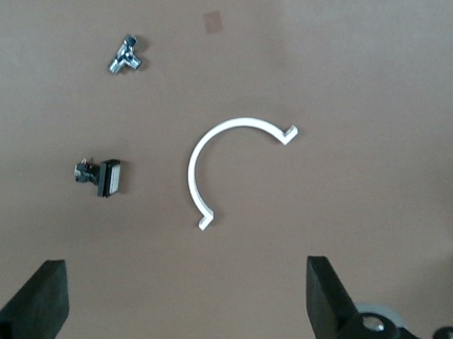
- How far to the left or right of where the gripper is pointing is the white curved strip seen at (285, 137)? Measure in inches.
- From here, 4.3 in right.
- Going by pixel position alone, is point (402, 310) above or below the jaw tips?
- In the picture, point (402, 310) is below the jaw tips.
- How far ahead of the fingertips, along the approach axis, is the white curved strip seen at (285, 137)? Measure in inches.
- Something like 16.0 in.
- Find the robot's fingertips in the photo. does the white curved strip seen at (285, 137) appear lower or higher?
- In the photo, the white curved strip seen at (285, 137) appears higher than the robot's fingertips.
